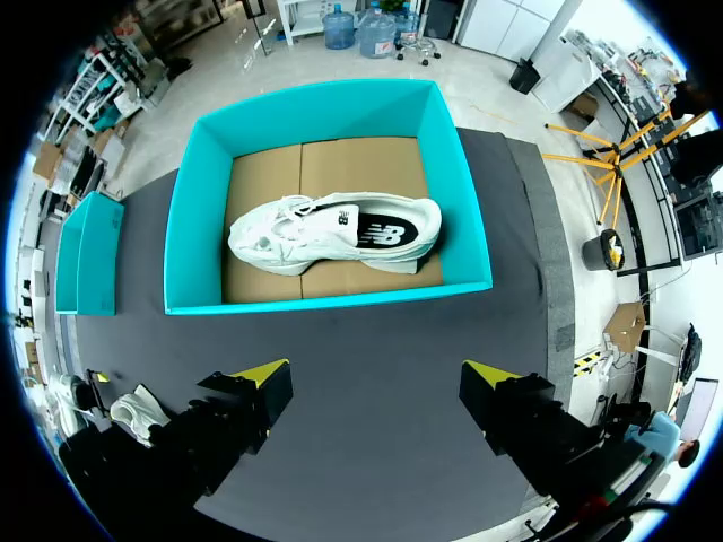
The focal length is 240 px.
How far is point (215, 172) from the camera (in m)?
0.30
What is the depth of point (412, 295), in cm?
21.1
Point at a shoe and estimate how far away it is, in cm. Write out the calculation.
Location: (382, 230)
Opposite edges: (334, 193), (335, 259)
Apparent size = √((335 − 334)² + (259 − 193)²) = 66 px
True size ≈ 7.6 cm
Distance from the camera = focal length × true size / apparent size = 240 × 7.6 / 66 = 27.6 cm
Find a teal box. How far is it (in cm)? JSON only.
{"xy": [365, 107], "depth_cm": 29.6}
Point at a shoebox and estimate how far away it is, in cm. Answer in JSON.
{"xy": [373, 134], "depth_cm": 36.7}
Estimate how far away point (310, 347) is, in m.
0.34
